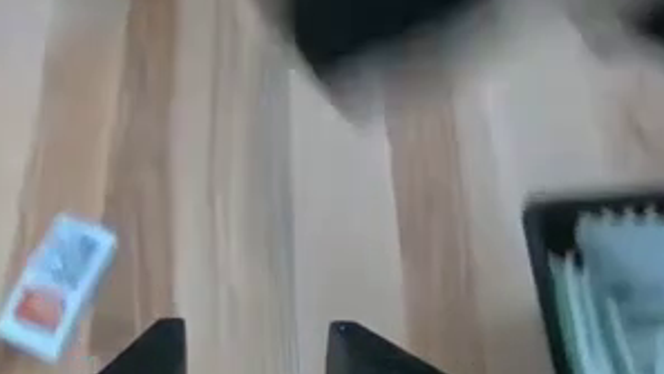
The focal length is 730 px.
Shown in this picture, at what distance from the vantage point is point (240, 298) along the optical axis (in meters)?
0.30

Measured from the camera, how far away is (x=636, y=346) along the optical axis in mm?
243

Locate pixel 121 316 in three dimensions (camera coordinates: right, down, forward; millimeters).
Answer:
(-89, 55, 297)

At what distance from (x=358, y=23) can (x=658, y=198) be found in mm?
206

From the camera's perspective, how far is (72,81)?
36.6 cm

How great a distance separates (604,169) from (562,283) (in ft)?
0.29

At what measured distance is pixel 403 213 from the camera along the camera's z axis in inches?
12.55

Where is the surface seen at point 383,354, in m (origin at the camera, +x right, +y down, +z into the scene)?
(0.006, 0.021, 0.094)

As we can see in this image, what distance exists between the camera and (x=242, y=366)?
0.937ft

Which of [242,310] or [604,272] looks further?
[242,310]

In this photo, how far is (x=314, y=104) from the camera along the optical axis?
1.151 feet

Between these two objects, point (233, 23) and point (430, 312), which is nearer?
point (430, 312)

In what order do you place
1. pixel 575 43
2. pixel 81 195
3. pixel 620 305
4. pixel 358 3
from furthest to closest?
1. pixel 575 43
2. pixel 81 195
3. pixel 620 305
4. pixel 358 3

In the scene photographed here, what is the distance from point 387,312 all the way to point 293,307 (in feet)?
0.12

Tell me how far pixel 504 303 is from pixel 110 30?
242 mm

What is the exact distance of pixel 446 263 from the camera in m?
0.31

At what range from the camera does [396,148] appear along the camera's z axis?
33.6 cm

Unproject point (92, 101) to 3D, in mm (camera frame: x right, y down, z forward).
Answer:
(-122, -44, 359)

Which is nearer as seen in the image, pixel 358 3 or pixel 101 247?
pixel 358 3

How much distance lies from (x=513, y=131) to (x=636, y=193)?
87 millimetres

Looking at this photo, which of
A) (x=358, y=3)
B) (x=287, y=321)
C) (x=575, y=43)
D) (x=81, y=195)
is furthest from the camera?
(x=575, y=43)

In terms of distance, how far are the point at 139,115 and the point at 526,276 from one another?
0.19 m

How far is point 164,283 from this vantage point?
1.001 ft
